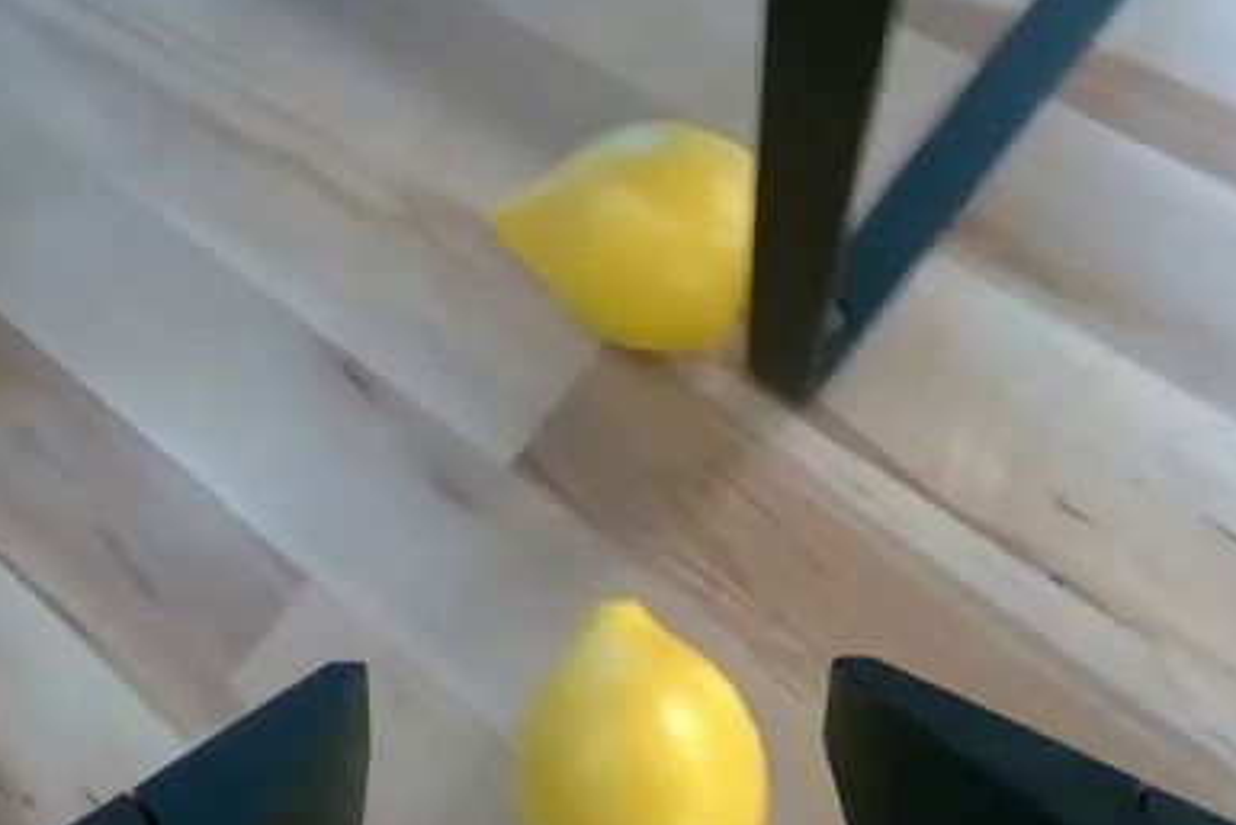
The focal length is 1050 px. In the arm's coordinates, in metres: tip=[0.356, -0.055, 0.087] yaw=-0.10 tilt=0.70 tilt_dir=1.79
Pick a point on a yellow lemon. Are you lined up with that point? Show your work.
Yellow lemon: pixel (643, 775)
Going straight down, the gripper lands at: (691, 750)
Gap right in the picture ≈ -0.009 m
Gap up in the picture ≈ -0.004 m
Picture right, in the arm's axes = (cos(yaw), sin(yaw)) = (cos(-0.10), sin(-0.10)) = (0.995, -0.100)
Picture up, in the arm's axes = (-sin(yaw), cos(yaw)) = (0.100, 0.995)
Move = gap right × picture right + gap up × picture up = -0.009 × (0.995, -0.100) + (-0.004) × (0.100, 0.995) = (-0.009, -0.003) m
New position = tip + move = (0.356, -0.055) + (-0.009, -0.003) = (0.347, -0.058) m
Distance to move = √((-0.009)² + (-0.003)²) = 0.009 m
Lined up (within 0.02 m)? 0.009 < 0.02, so yes
